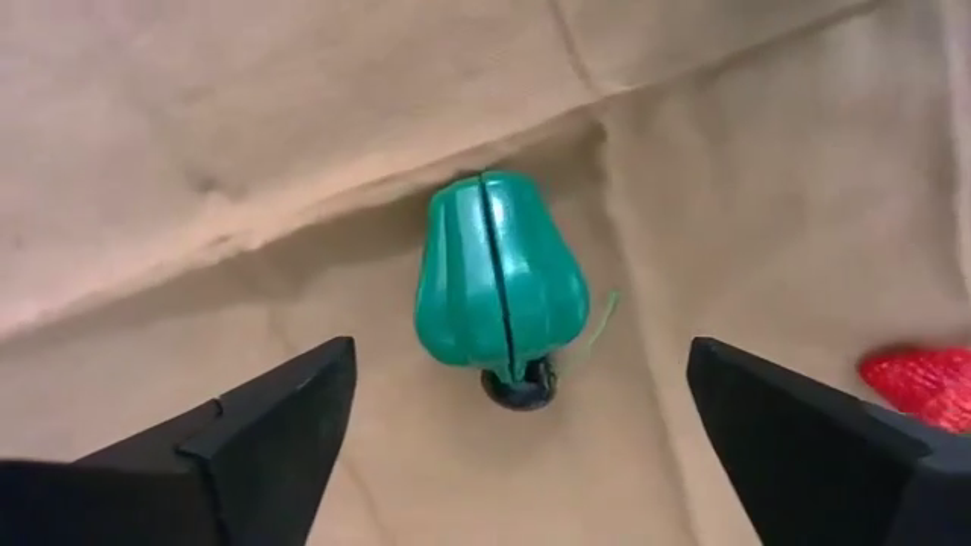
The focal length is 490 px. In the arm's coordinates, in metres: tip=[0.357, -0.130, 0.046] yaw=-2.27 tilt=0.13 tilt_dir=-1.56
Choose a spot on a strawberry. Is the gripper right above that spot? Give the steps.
Strawberry: pixel (918, 378)
Spot straight below the gripper: (520, 332)
Gap right in the image ≈ 0.144 m
Gap up in the image ≈ -0.032 m
Image right, in the arm's axes = (cos(yaw), sin(yaw)) = (cos(-2.27), sin(-2.27)) = (-0.644, -0.765)
Image up, in the arm's axes = (-sin(yaw), cos(yaw)) = (0.765, -0.644)
Move = gap right × image right + gap up × image up = 0.144 × (-0.644, -0.765) + (-0.032) × (0.765, -0.644) = (-0.117, -0.090) m
Target = tip + move = (0.357, -0.130) + (-0.117, -0.090) = (0.240, -0.220) m
Length of the move = √((-0.117)² + (-0.090)²) = 0.148 m
Lined up (within 0.02 m)? 0.148 ≥ 0.02, so no
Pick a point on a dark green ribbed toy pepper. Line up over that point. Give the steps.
Dark green ribbed toy pepper: pixel (504, 294)
Spot straight below the gripper: (520, 332)
Gap right in the image ≈ -0.004 m
Gap up in the image ≈ 0.010 m
Image right, in the arm's axes = (cos(yaw), sin(yaw)) = (cos(-2.27), sin(-2.27)) = (-0.644, -0.765)
Image up, in the arm's axes = (-sin(yaw), cos(yaw)) = (0.765, -0.644)
Move = gap right × image right + gap up × image up = -0.004 × (-0.644, -0.765) + 0.010 × (0.765, -0.644) = (0.010, -0.003) m
Target = tip + move = (0.357, -0.130) + (0.010, -0.003) = (0.367, -0.133) m
Length of the move = √(0.010² + (-0.003)²) = 0.010 m
Lined up before moving (within 0.02 m)? 0.010 < 0.02, so yes
